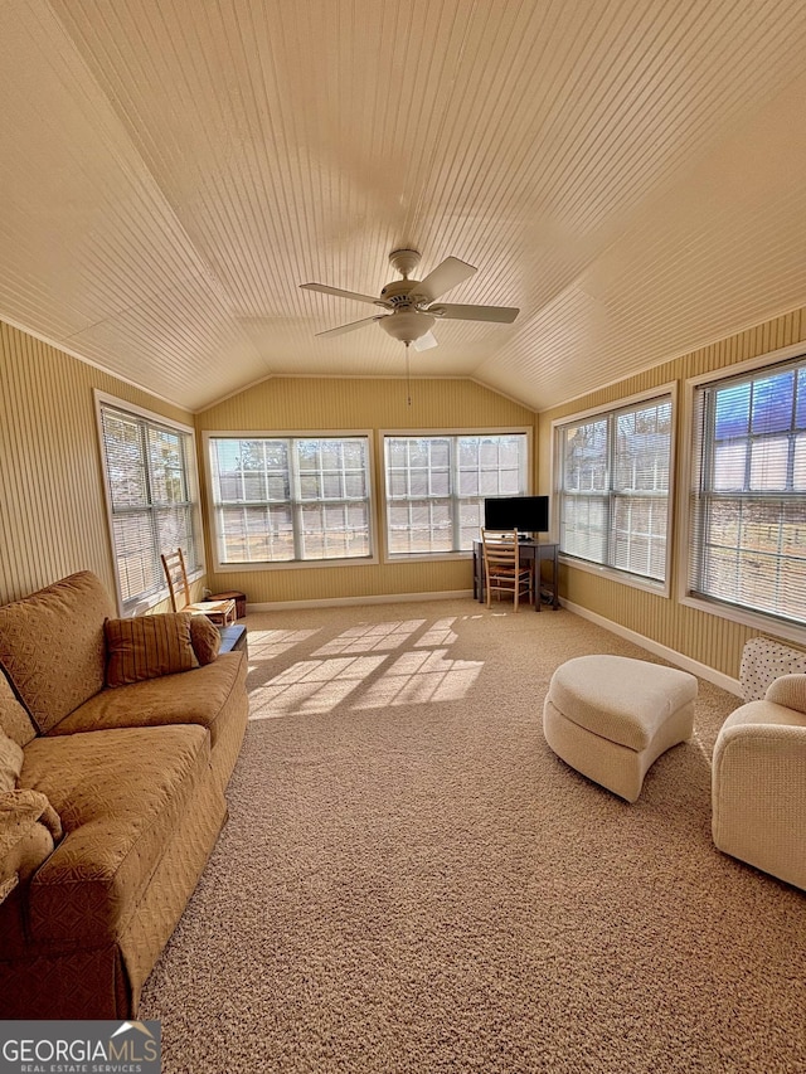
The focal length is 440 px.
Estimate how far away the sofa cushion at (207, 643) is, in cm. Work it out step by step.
Opposite edges: (199, 614), (205, 665)
Actual size ~ 29.9 cm
Size in pixels = sqrt((205 - 199)**2 + (665 - 614)**2) = 51 px
Distance = focal length * actual size / size in pixels = 440 * 29.9 / 51 = 258.0 cm
